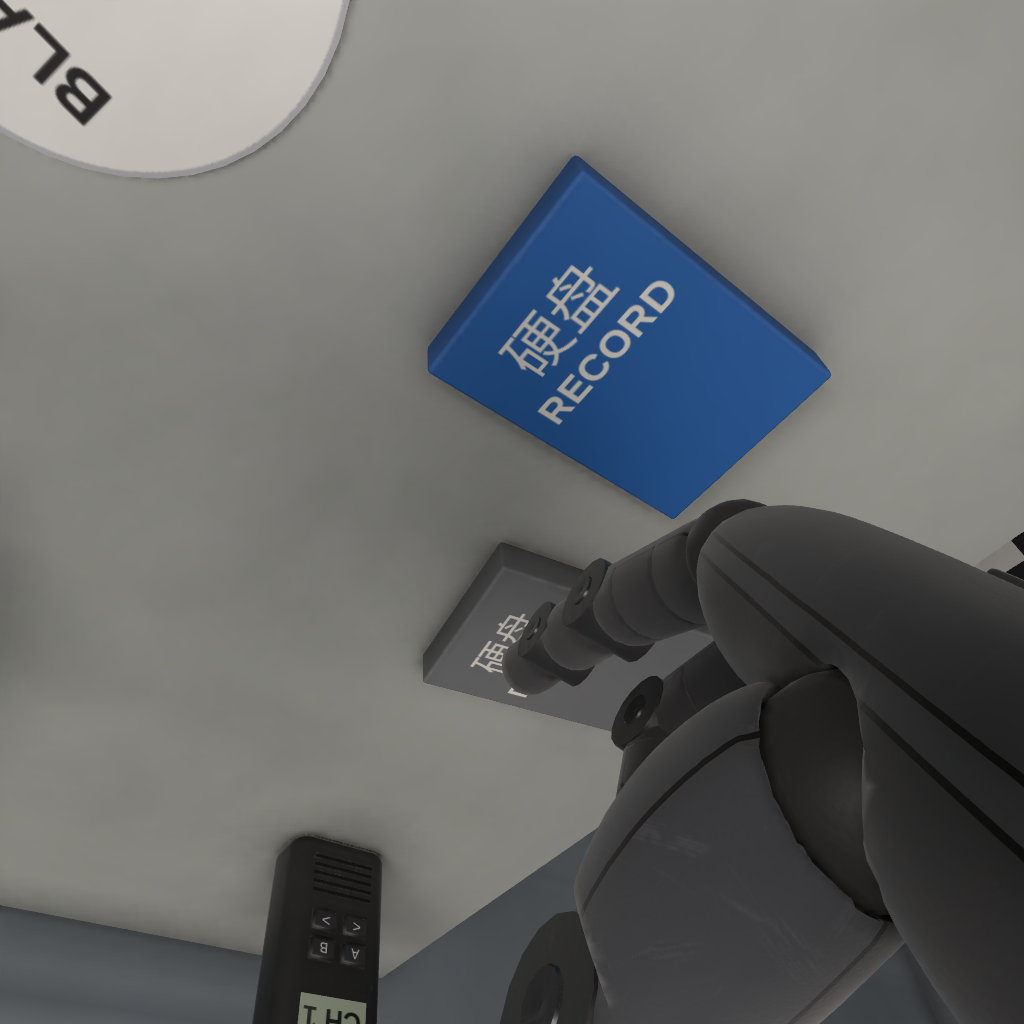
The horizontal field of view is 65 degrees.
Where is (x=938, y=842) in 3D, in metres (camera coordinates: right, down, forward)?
(0.034, 0.026, 0.063)

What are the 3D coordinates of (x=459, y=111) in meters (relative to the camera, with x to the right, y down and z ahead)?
(-0.014, -0.108, 0.215)

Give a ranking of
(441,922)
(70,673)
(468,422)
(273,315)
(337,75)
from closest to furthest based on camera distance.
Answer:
(337,75) < (273,315) < (468,422) < (70,673) < (441,922)

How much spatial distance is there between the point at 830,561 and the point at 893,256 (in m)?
0.196

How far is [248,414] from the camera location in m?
0.269

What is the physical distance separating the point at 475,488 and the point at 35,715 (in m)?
0.233

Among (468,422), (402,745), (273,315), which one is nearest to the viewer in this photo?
(273,315)

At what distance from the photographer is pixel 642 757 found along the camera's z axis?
0.522 ft

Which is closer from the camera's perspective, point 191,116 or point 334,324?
point 191,116

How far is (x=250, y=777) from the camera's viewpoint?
0.404 meters

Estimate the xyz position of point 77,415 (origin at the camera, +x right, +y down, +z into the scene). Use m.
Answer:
(-0.144, -0.032, 0.264)

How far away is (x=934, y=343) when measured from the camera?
0.275m

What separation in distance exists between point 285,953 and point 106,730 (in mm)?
141

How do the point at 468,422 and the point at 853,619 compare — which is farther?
the point at 468,422

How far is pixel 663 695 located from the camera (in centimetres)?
16.7

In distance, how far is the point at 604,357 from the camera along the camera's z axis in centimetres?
24.9

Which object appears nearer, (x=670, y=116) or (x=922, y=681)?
(x=922, y=681)

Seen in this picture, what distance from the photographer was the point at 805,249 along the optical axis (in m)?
0.249

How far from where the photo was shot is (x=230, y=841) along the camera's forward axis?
441mm

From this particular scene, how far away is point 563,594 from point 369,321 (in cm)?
13.0

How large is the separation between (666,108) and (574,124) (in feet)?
0.084

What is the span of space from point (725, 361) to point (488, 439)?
0.280 ft

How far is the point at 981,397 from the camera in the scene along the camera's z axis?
291 millimetres
